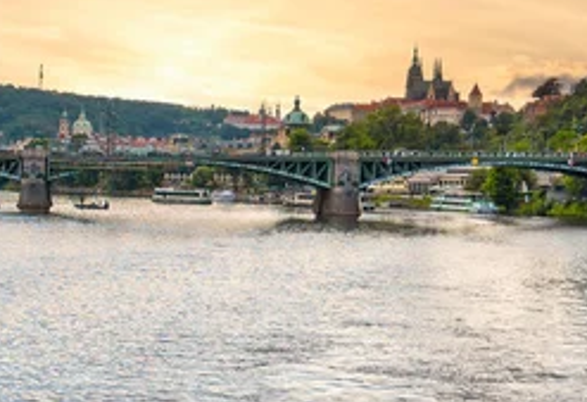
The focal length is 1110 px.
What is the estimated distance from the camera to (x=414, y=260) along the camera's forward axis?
230 feet

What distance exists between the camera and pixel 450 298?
47566 mm

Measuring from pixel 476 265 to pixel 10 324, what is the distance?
36986 mm

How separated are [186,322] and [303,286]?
47.5 ft

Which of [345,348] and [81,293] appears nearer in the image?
[345,348]

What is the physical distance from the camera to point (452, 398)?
25.5 meters

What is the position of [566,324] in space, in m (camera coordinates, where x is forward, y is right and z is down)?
(39.72, 9.53, 4.38)

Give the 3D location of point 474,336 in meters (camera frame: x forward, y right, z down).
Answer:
(36.04, 5.76, 4.38)

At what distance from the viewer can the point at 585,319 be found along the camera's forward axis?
135 feet

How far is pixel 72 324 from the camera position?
118ft

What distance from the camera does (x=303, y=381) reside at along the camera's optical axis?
2685cm

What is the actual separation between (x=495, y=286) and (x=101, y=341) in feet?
84.7

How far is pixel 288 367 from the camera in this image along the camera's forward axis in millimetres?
28880

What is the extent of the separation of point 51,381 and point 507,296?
2759cm

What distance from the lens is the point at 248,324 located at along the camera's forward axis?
37393 millimetres

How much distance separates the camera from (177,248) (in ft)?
255

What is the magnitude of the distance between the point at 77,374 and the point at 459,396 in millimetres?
9246

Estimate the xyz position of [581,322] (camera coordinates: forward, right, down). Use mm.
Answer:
(40420, 10192, 4366)

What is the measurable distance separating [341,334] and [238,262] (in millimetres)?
30610
